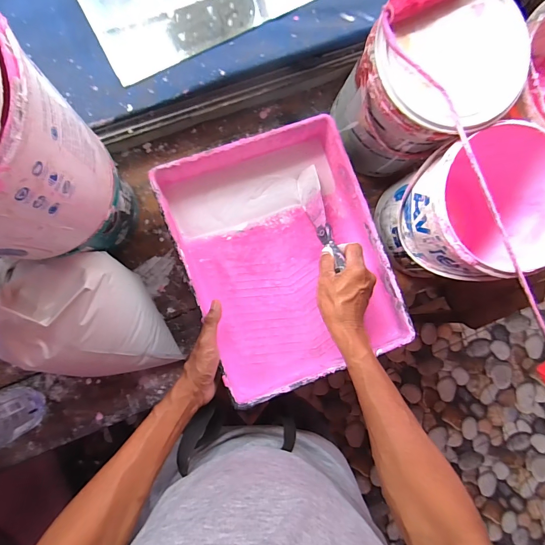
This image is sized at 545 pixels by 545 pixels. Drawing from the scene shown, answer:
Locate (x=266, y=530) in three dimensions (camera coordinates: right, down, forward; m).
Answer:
(-0.005, 0.212, 0.277)

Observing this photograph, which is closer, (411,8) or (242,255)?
(411,8)

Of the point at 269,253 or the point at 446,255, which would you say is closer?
the point at 446,255

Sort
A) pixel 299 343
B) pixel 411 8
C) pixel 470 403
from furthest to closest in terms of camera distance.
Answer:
1. pixel 470 403
2. pixel 299 343
3. pixel 411 8

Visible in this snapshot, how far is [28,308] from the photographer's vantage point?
410 millimetres

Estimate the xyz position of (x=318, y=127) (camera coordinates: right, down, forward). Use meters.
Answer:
(0.069, -0.219, 0.531)

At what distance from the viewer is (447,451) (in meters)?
1.402

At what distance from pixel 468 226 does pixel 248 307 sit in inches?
15.58

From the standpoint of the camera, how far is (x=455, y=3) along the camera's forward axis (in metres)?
0.408

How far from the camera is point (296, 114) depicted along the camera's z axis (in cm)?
60.5

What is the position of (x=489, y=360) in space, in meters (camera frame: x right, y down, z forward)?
(0.862, 0.353, 1.395)

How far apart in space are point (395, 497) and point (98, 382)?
1.470 ft

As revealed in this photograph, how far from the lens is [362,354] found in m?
0.400

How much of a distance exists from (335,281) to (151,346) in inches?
11.28

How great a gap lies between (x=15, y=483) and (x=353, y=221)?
3.470ft

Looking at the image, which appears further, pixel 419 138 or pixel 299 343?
pixel 299 343

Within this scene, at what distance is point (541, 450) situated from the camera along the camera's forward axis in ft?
4.643

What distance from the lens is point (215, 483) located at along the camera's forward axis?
1.056 feet

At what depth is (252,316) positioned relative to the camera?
1.650ft

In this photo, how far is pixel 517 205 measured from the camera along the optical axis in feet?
1.695

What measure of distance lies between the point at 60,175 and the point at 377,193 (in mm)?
486

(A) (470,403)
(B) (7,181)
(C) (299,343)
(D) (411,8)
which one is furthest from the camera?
(A) (470,403)

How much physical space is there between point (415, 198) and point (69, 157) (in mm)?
400
